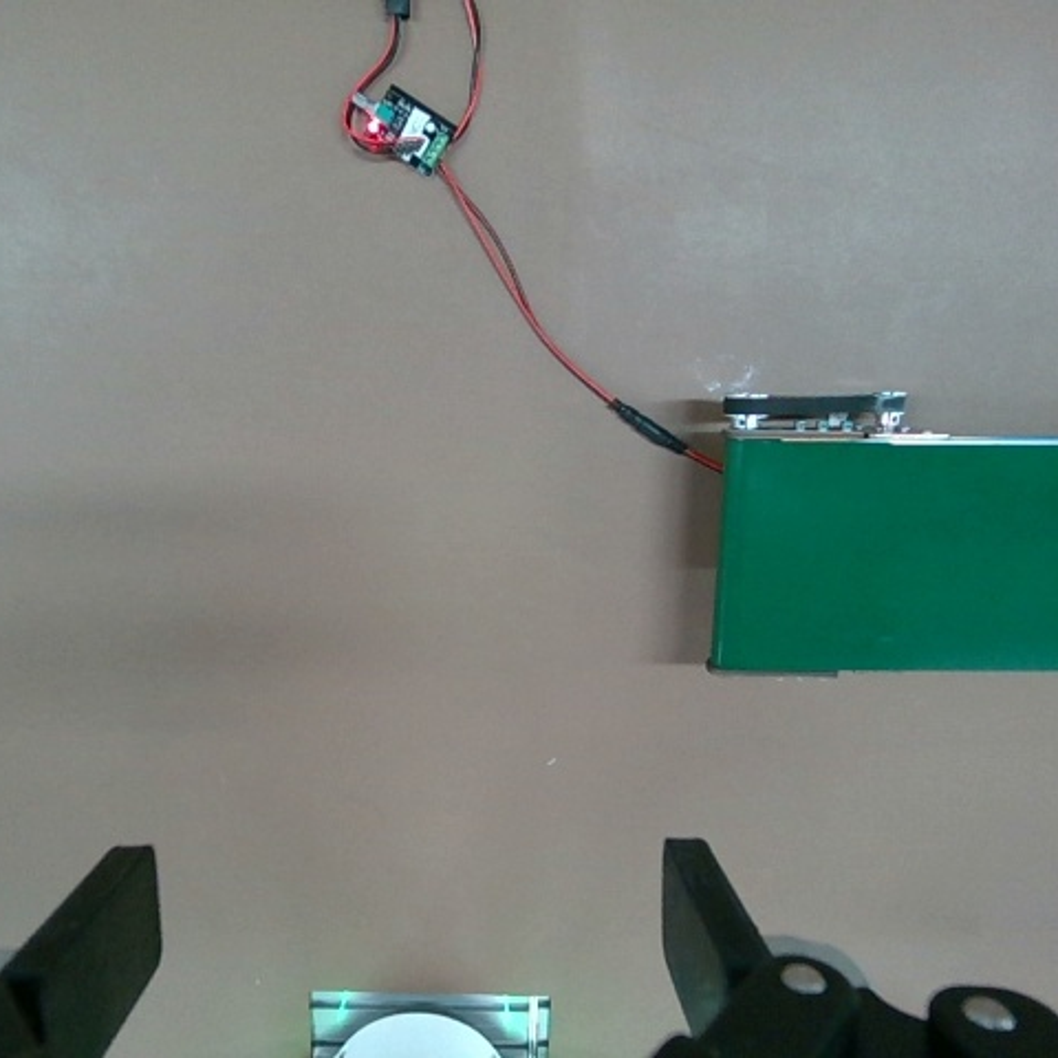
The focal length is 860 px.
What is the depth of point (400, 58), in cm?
53.2
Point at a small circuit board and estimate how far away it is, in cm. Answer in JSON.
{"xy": [426, 133], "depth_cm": 53.3}
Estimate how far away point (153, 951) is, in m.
0.149
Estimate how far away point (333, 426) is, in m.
0.586
